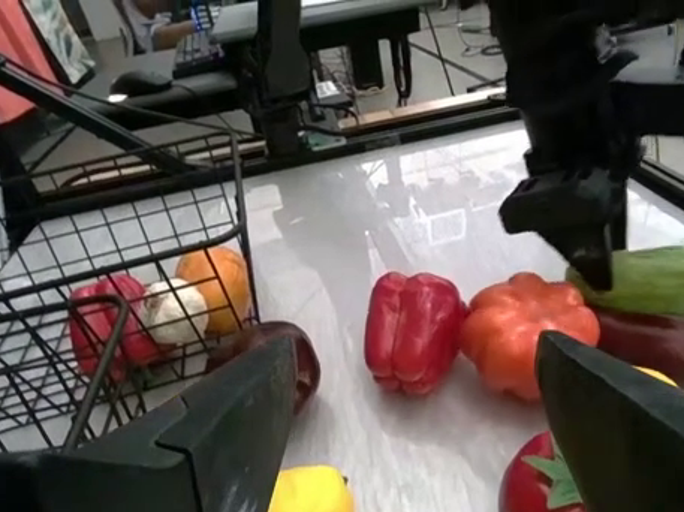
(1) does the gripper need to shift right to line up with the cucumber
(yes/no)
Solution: Yes
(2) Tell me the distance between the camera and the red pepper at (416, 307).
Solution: Roughly 31.8 centimetres.
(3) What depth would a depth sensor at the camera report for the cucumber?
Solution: Estimated at 34.2 centimetres.
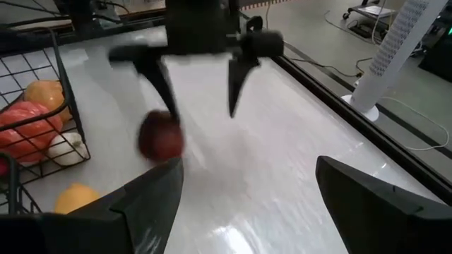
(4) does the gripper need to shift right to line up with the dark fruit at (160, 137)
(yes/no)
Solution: No
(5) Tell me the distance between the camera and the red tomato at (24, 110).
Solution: Roughly 28.5 centimetres.
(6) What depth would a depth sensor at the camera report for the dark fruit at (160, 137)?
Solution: Estimated at 30.3 centimetres.
